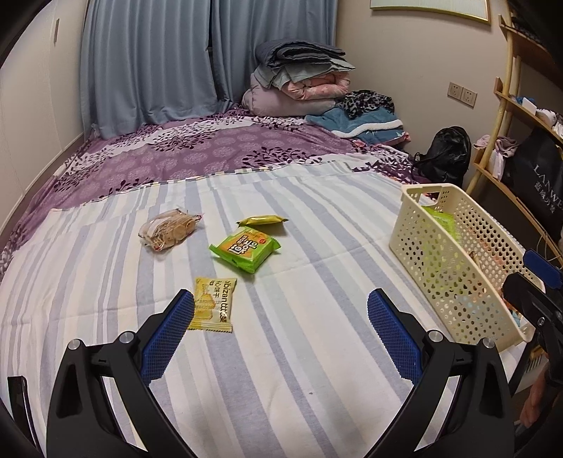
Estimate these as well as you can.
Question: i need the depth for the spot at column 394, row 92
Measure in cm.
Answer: The spot at column 394, row 92 sits about 101.4 cm away.

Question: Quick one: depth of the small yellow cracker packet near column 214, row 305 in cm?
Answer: Maybe 23.0 cm.

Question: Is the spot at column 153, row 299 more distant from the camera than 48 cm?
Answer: No

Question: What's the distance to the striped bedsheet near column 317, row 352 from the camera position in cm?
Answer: It's 20.2 cm away.

